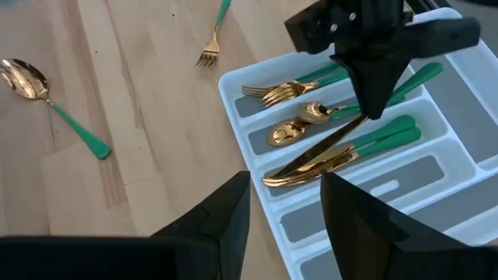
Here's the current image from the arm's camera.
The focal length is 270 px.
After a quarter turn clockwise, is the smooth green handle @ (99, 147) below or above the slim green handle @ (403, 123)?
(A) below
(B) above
B
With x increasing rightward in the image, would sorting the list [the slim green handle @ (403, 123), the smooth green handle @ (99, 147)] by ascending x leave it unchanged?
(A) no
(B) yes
A
